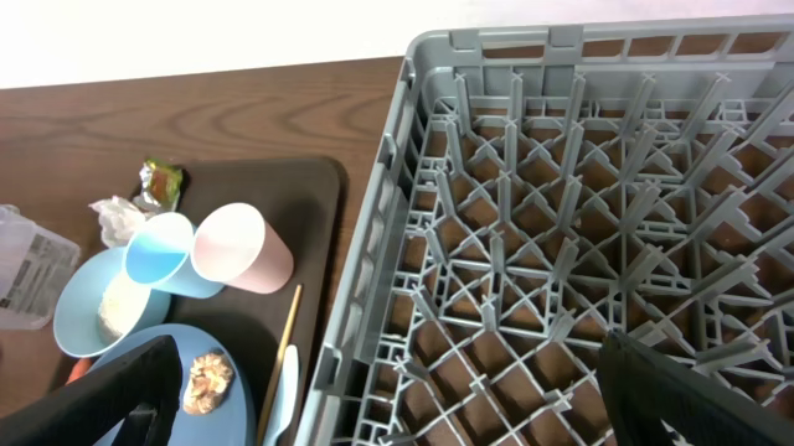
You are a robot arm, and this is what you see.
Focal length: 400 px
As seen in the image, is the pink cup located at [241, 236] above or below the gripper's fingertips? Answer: In the image, the pink cup located at [241, 236] is above the gripper's fingertips.
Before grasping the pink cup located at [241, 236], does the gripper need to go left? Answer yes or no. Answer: yes
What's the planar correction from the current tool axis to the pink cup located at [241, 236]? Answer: It's 156 mm to the left and 112 mm down.
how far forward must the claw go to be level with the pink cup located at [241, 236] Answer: 292 mm ahead.
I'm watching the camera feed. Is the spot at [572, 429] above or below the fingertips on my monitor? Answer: In the image, the spot at [572, 429] is below the fingertips.
